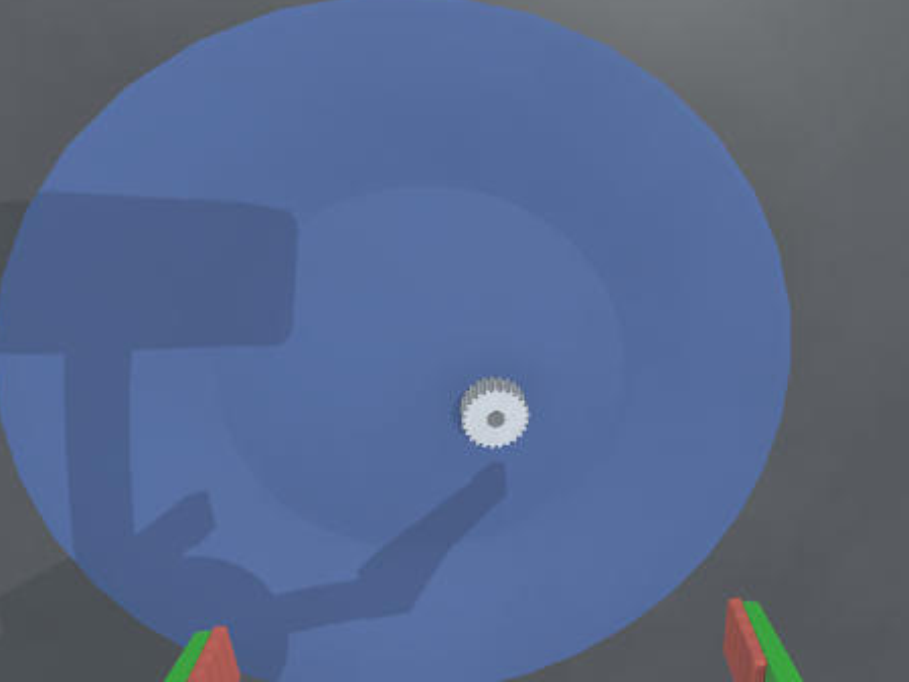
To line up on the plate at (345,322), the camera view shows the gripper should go up.
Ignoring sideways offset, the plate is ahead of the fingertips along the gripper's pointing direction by 9.6cm.
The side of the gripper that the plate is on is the left.
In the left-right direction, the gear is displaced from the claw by 0.2cm to the right.
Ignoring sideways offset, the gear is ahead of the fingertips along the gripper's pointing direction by 9.5cm.
